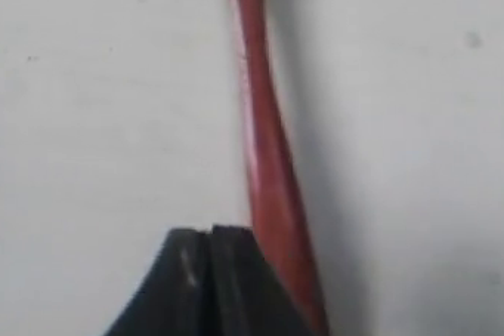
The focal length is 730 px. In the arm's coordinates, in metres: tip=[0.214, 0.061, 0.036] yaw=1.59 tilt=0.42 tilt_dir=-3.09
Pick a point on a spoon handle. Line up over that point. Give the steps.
Spoon handle: at (281, 230)
Where the gripper would land: (211, 234)
Gap right in the image ≈ 0.016 m
Gap up in the image ≈ 0.003 m
Image right, in the arm's axes = (cos(yaw), sin(yaw)) = (cos(1.59), sin(1.59)) = (-0.019, 1.000)
Image up, in the arm's axes = (-sin(yaw), cos(yaw)) = (-1.000, -0.019)
Move = gap right * image right + gap up * image up = 0.016 * (-0.019, 1.000) + 0.003 * (-1.000, -0.019) = (-0.003, 0.016) m
Target = tip + move = (0.214, 0.061) + (-0.003, 0.016) = (0.211, 0.077) m
Distance to move = sqrt((-0.003)^2 + 0.016^2) = 0.016 m
Lined up to begin with (within 0.02 m)? 0.016 < 0.02, so yes
